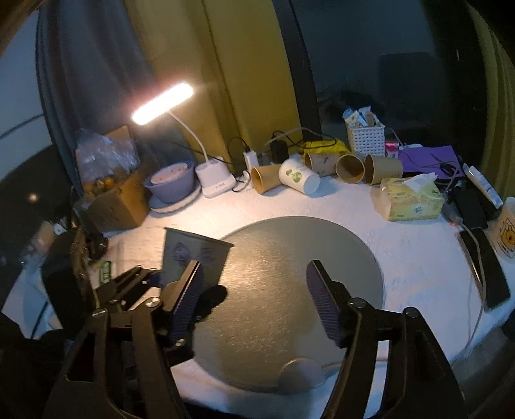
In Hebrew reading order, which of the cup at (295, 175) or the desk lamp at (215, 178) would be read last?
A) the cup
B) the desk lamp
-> B)
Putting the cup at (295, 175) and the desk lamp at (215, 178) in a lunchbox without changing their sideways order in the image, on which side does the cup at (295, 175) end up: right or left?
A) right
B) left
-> A)
